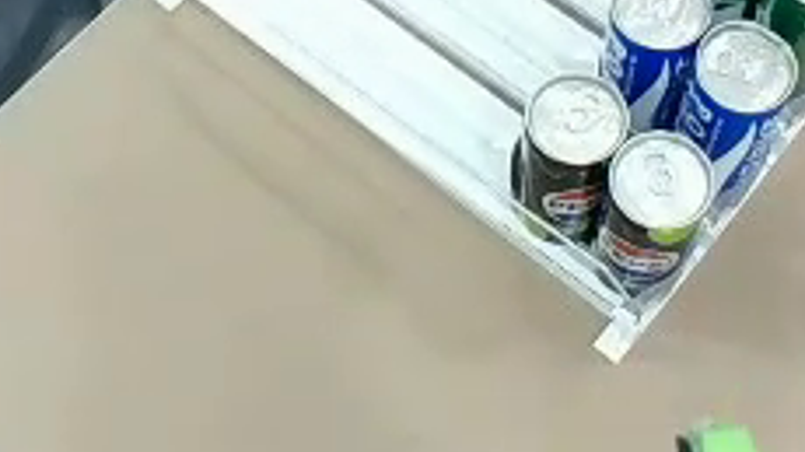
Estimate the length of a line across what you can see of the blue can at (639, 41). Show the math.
True span ≈ 4.6 cm
Opposite edges: (605, 29), (691, 61)
Span in the image = √((691 − 605)² + (61 − 29)²) = 92 px
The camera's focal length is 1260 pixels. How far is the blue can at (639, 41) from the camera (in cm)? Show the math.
Distance from the camera = focal length × true span ÷ span in the image = 1260 × 4.6 ÷ 92 = 63.0 cm
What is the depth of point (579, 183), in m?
0.623
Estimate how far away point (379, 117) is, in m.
0.756
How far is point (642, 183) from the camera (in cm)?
59.5
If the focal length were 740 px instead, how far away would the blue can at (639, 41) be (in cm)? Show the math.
Distance from the camera = focal length × true span ÷ span in the image = 740 × 4.6 ÷ 92 = 37.0 cm
